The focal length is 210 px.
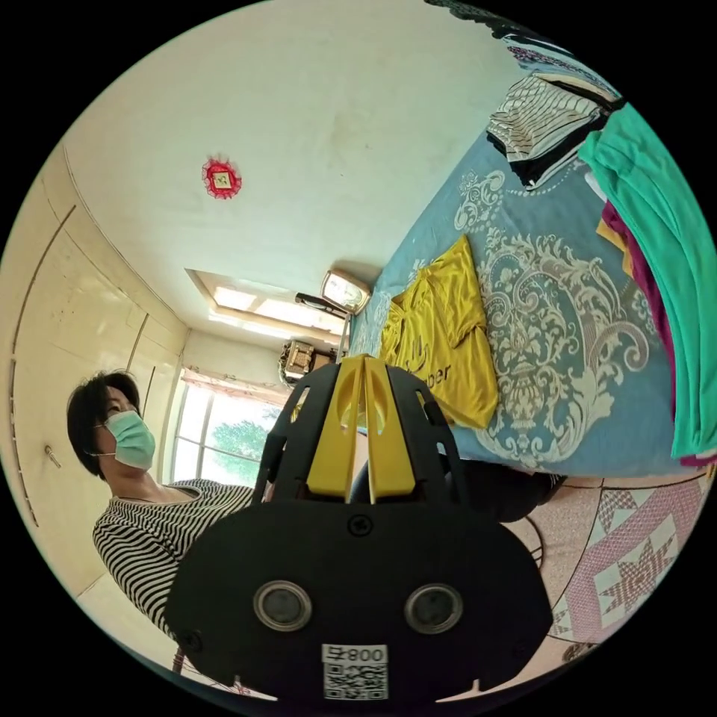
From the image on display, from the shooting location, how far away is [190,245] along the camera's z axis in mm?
1429

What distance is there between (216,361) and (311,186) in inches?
158.43

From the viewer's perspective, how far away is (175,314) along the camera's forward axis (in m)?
3.116

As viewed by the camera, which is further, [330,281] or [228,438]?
[228,438]

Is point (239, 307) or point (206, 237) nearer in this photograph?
point (206, 237)

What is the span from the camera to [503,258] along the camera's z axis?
41.8 centimetres

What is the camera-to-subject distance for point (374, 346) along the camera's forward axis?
1.343 meters

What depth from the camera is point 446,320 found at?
59.4 cm

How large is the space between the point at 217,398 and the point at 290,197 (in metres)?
4.161

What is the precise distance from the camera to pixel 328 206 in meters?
1.080

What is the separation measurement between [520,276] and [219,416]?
4900 millimetres

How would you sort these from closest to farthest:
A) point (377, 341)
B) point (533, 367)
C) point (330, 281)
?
point (533, 367)
point (377, 341)
point (330, 281)

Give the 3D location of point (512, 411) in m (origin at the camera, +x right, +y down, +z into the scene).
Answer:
(0.281, 0.090, 0.323)

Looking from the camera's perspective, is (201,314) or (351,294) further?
(201,314)

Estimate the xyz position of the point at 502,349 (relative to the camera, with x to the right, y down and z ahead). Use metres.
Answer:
(0.303, -0.031, 0.391)

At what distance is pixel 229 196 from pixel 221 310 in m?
2.392

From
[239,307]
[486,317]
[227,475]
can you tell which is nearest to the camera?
[486,317]

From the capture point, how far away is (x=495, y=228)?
45.0 cm

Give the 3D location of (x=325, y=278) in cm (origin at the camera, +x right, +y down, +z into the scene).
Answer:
(-30.8, -72.3, 170.4)

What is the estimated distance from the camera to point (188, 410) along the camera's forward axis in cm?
357.9

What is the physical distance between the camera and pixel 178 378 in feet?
11.357

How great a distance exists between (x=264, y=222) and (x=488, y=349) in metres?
1.614

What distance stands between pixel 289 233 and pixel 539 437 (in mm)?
1730
